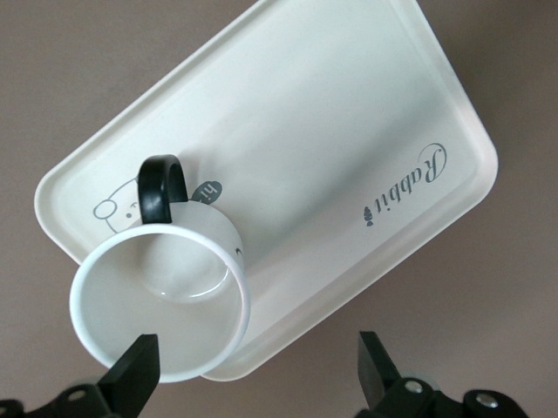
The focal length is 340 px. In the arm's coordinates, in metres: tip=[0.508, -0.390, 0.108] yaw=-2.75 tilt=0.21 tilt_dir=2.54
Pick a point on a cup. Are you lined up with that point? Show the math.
Cup: at (161, 301)
Where the gripper would land: (252, 254)
Offset right in the image ≈ -0.074 m
Offset up in the image ≈ -0.031 m
Image right, in the arm's axes = (cos(yaw), sin(yaw)) = (cos(-2.75), sin(-2.75)) = (-0.924, -0.382)
Image up, in the arm's axes = (-sin(yaw), cos(yaw)) = (0.382, -0.924)
Move = offset right × image right + offset up × image up = -0.074 × (-0.924, -0.382) + (-0.031) × (0.382, -0.924) = (0.057, 0.057) m
Target = tip + move = (0.508, -0.390) + (0.057, 0.057) = (0.565, -0.333) m
Length of the move = √(0.057² + 0.057²) = 0.081 m
Lined up (within 0.02 m)? 0.081 ≥ 0.02, so no
